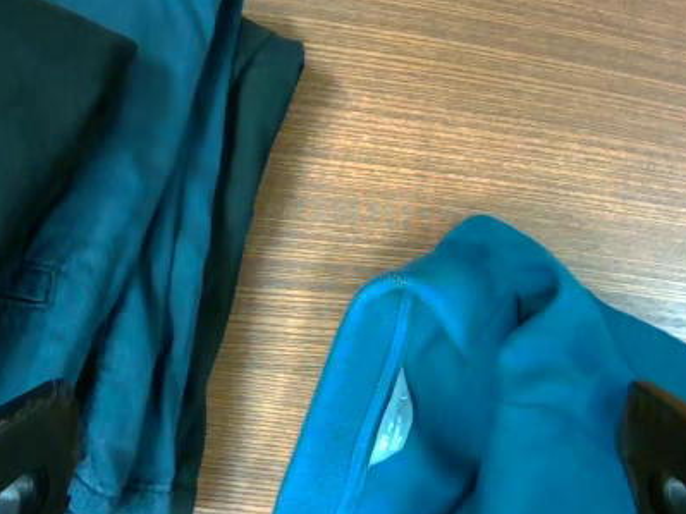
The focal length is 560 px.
The lateral offset of the blue fabric seen at (521,358) from the gripper fingertips is 76 millimetres right.
The lateral offset of the small label seen at (396,423) from the gripper fingertips is 20 millimetres right.
In the wrist camera frame, the gripper points at the small label seen at (396,423) by going down.
The approach depth from the fingertips to the small label seen at (396,423) is about 114 millimetres.
Looking down the gripper's axis, the fingertips are behind the blue fabric seen at (521,358) by 126 millimetres.
